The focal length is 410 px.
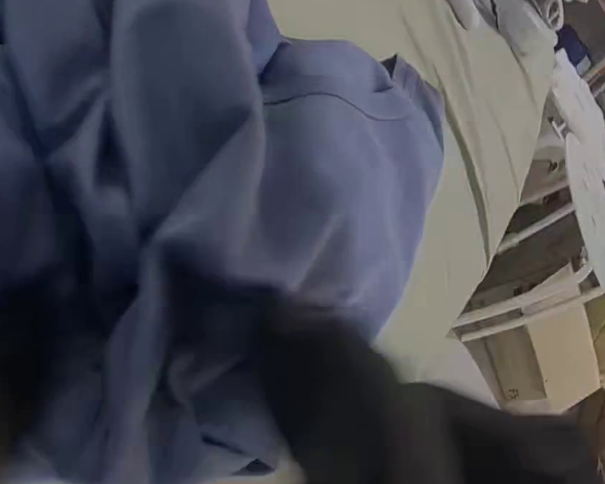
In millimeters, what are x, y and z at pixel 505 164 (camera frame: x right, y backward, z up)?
(201, -380, 59)

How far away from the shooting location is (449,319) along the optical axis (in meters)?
0.26

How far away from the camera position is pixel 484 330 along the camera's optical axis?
3.373 ft

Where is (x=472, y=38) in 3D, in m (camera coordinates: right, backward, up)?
(0.225, -0.451, 0.222)

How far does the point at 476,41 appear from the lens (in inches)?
17.95

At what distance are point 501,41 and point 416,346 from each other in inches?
19.64

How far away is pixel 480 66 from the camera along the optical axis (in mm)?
428

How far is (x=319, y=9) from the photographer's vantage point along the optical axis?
0.27 metres

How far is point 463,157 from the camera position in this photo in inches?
12.79

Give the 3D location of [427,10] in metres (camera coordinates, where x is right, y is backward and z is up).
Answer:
(0.153, -0.399, 0.231)

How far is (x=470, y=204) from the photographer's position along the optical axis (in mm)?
312

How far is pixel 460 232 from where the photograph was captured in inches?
11.45

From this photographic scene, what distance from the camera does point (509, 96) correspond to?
45.8 cm

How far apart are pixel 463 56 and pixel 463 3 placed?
0.11m

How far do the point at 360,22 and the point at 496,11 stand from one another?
37.8cm

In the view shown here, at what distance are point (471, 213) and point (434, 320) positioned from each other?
4.01 inches
